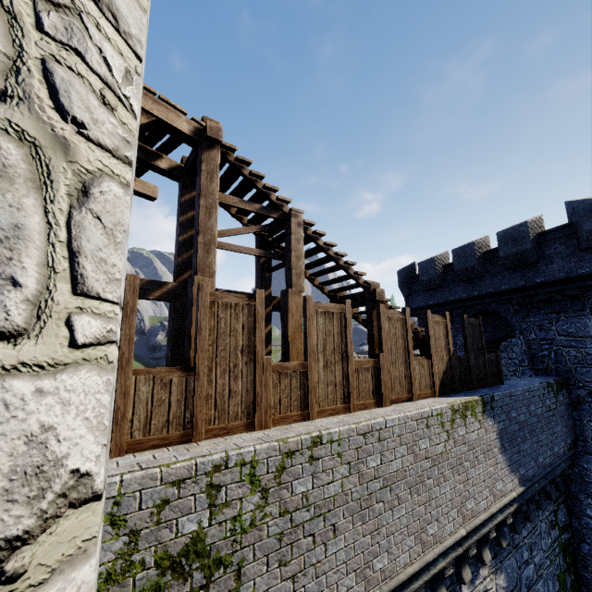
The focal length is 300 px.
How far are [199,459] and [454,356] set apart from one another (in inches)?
287

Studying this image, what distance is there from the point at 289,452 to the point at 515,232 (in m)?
14.2

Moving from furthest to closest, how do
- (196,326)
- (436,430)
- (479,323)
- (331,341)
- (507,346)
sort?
(507,346)
(479,323)
(436,430)
(331,341)
(196,326)

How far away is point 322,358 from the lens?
5.57m

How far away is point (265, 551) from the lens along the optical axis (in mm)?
3705

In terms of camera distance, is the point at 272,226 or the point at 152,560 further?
the point at 272,226

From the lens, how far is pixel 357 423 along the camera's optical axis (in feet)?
16.4

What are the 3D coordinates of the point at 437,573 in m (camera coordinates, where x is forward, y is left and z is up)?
(5.92, -2.84, -5.54)

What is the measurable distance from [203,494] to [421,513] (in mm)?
4364

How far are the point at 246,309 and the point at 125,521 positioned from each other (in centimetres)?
288

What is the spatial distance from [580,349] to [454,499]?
9662mm

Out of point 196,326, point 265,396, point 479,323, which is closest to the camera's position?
point 196,326

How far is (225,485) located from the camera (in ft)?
11.6

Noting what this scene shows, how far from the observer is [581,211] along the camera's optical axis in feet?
35.7

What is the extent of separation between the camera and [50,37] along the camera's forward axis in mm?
1134

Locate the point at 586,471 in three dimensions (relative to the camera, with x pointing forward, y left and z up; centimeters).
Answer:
(1077, -1058, -638)

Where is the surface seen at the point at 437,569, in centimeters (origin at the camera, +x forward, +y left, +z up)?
(560, -267, -517)

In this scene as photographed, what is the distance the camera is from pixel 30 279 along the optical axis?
99cm

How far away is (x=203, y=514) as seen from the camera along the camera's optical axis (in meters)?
3.36

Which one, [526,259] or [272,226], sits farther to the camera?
[526,259]

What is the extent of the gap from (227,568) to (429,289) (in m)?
17.3

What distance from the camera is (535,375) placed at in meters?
12.9

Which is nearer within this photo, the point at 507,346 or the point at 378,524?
the point at 378,524
